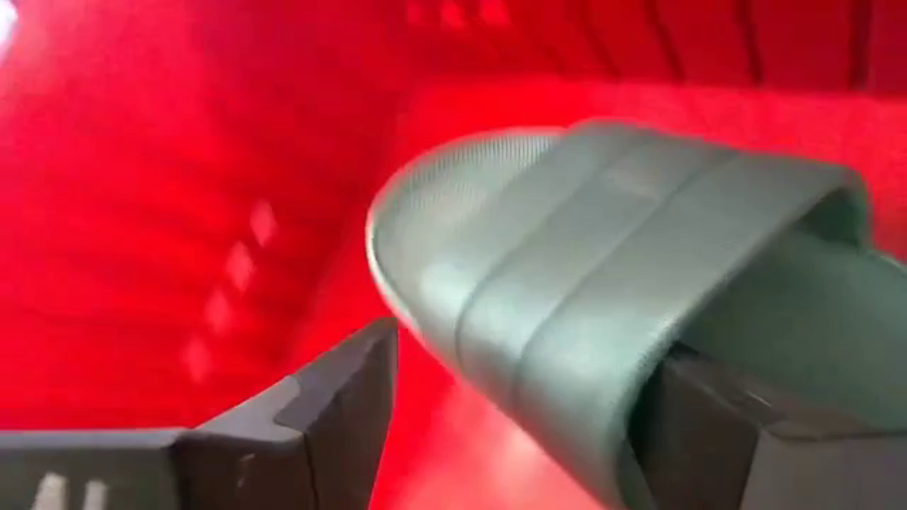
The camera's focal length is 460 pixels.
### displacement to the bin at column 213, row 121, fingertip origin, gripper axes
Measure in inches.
6.0 to the left, 1.5 up and 6.7 forward

